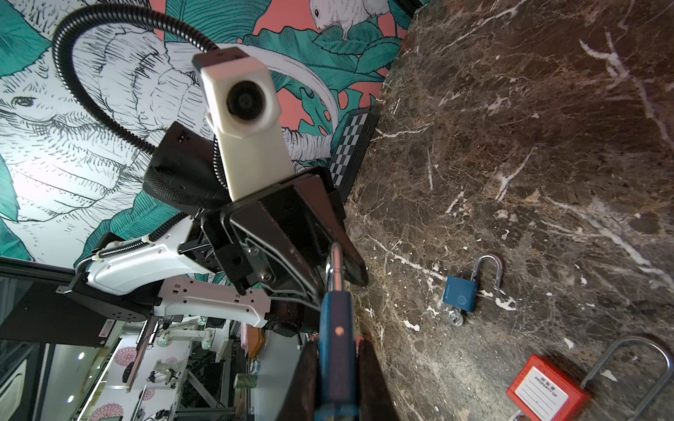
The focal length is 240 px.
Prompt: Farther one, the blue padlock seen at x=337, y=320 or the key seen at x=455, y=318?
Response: Probably the key.

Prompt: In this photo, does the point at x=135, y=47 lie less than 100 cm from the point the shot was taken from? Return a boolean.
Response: True

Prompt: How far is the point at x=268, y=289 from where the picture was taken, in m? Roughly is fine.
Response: The camera is 0.16 m from the point at x=268, y=289.

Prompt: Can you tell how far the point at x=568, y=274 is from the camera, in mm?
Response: Approximately 226 mm.

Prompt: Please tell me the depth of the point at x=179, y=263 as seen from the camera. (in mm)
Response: That's 288 mm.

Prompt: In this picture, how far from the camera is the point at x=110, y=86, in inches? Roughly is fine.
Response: It's 21 in away.

